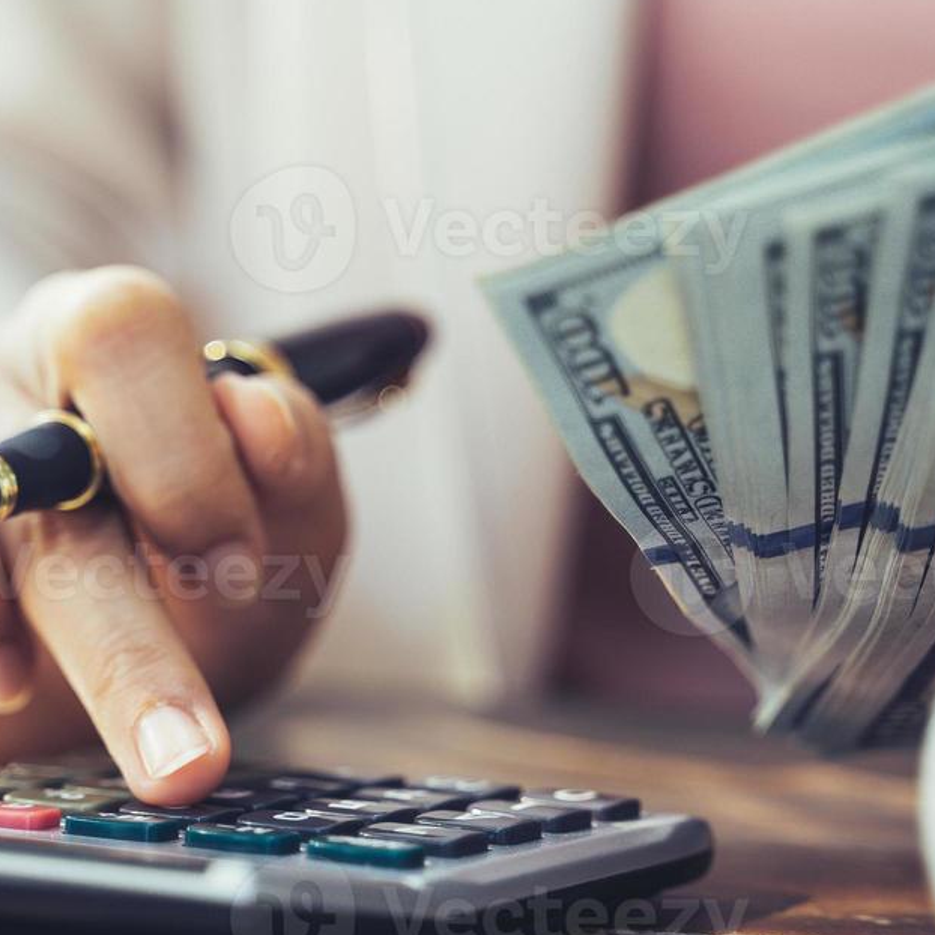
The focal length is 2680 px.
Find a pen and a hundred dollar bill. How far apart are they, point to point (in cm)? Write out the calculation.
Pen: pixel (72, 441), depth ≈ 44.7 cm
Hundred dollar bill: pixel (651, 363), depth ≈ 34.9 cm
Gap across the image ≈ 8.7 cm
Depth gap = 44.7 - 34.9 = 9.8 cm
Distance = √(gap across the image² + depth gap²) = √(8.7² + 9.8²) = 13.1 cm
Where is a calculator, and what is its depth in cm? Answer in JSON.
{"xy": [193, 866], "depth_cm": 31.7}
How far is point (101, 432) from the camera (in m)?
0.462
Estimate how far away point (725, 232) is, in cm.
31.9
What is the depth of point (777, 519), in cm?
36.2
